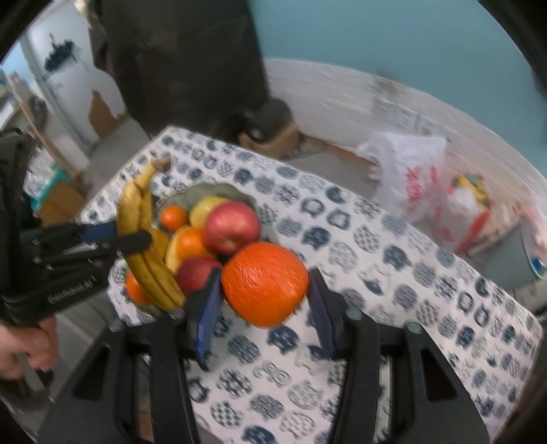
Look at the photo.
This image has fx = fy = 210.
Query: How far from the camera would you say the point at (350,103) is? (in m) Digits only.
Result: 0.660
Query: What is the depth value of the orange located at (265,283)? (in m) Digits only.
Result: 0.096
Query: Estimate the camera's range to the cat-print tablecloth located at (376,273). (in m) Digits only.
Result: 0.254
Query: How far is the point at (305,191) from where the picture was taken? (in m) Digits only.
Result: 0.340
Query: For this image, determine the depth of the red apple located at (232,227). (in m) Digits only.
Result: 0.251
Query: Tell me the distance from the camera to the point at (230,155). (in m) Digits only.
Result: 0.426
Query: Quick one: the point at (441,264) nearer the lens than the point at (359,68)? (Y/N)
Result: Y.
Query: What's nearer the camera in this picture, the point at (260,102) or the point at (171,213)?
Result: point at (171,213)
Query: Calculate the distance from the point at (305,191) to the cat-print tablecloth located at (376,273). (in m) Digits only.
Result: 0.172
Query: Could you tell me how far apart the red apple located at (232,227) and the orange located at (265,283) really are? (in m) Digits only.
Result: 0.160
